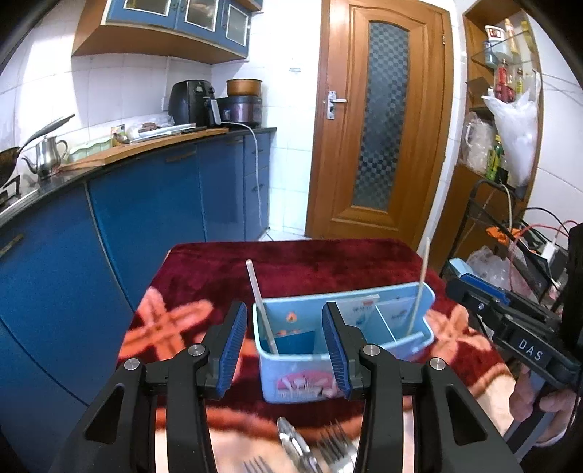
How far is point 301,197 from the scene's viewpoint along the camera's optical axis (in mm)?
1562

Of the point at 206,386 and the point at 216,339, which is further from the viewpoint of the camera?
the point at 216,339

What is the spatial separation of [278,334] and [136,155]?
59.1 centimetres

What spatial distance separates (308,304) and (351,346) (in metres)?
0.124

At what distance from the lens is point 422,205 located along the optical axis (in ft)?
4.222

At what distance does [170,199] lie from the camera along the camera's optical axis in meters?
0.684

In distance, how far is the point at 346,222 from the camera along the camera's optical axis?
1.462 metres

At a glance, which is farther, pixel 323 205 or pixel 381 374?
pixel 323 205

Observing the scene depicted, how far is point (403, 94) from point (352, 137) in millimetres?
446

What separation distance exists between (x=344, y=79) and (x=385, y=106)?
28.7 centimetres

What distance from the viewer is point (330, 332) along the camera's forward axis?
0.097 m

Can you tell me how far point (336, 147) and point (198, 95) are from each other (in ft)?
2.737

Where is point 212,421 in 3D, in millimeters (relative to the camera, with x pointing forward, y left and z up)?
(177, 78, -182)

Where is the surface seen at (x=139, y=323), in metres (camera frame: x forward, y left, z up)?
(0.267, 0.216, -0.110)

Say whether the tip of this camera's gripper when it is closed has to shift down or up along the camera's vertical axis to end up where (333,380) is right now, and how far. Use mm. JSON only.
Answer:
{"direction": "down", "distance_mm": 86}

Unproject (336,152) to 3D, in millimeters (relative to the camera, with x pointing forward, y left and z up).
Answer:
(1248, -299, 583)

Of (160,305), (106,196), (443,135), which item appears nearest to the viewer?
(160,305)

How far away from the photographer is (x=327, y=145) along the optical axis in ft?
4.045

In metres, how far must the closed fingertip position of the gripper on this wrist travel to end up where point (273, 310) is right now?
0.073

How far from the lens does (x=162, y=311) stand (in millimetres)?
295

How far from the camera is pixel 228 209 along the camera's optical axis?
43.43 inches

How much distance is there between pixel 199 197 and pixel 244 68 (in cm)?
106.9

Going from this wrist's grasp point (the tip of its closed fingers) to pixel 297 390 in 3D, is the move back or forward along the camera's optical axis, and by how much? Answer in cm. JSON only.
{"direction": "forward", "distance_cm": 5.4}

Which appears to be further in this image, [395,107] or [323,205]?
[323,205]

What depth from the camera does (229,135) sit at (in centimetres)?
87.9

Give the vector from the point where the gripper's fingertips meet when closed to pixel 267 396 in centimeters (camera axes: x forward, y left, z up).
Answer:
(7.1, 2.0, -12.1)

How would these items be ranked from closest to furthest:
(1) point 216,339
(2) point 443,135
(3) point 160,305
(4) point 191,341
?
(1) point 216,339, (4) point 191,341, (3) point 160,305, (2) point 443,135
